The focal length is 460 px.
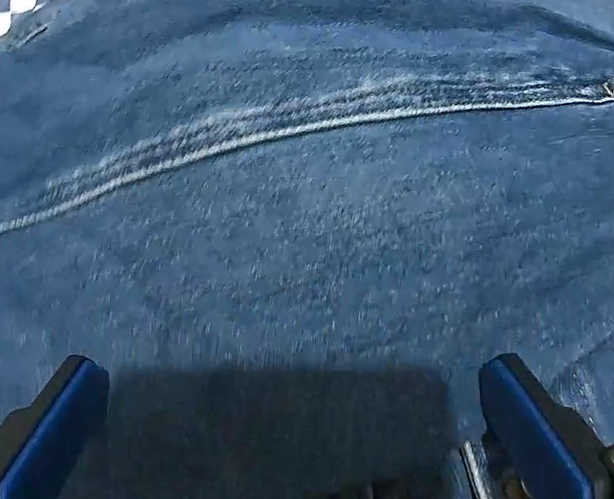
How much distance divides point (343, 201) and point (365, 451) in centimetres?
6.8

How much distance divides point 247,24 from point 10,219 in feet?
0.35

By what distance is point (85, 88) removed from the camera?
142 millimetres

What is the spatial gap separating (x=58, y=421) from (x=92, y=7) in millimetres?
163

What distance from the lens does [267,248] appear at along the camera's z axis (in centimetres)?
12.4

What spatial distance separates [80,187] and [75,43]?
6.7cm

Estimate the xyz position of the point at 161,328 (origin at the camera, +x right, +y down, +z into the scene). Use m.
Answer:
(-0.040, 0.022, 0.122)

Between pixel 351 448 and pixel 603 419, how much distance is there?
0.07m

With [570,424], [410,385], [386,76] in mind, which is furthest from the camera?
[386,76]

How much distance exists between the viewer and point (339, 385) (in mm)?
114

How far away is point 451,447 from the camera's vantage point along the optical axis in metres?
0.11

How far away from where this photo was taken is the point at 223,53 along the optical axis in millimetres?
142

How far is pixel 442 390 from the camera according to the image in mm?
111

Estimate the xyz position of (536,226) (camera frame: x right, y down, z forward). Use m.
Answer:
(0.071, -0.007, 0.129)

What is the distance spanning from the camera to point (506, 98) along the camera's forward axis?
145 mm

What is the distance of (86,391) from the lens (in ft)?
0.31

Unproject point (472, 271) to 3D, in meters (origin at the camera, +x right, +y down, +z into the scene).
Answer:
(0.046, 0.006, 0.121)

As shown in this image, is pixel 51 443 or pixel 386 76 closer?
pixel 51 443

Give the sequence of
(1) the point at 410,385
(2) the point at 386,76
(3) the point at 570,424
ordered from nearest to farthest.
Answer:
(3) the point at 570,424 → (1) the point at 410,385 → (2) the point at 386,76

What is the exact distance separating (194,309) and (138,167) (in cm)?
4.7

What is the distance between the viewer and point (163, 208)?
12.9 cm
